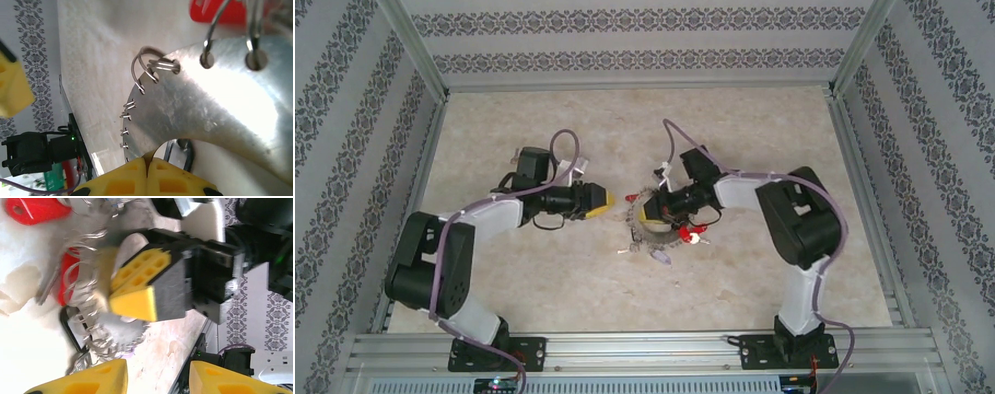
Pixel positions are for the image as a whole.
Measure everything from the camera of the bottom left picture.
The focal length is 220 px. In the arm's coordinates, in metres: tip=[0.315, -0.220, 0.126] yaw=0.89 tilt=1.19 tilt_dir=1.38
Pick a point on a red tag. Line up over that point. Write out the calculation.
Red tag: pixel (35, 206)
Where the gripper would land: (4, 343)
Error right in the image ≈ 0.012 m
Error up in the image ≈ 0.092 m
Image right, in the arm's axes = (cos(yaw), sin(yaw)) = (cos(0.89), sin(0.89)) = (0.629, 0.777)
Image up, in the arm's axes = (-sin(yaw), cos(yaw)) = (-0.777, 0.629)
Move = error right × image right + error up × image up = 0.012 × (0.629, 0.777) + 0.092 × (-0.777, 0.629) = (-0.064, 0.067) m
Target = tip + move = (0.315, -0.220) + (-0.064, 0.067) = (0.251, -0.153) m
Length of the move = √((-0.064)² + 0.067²) = 0.093 m
Already lined up (within 0.02 m)? 0.093 ≥ 0.02, so no
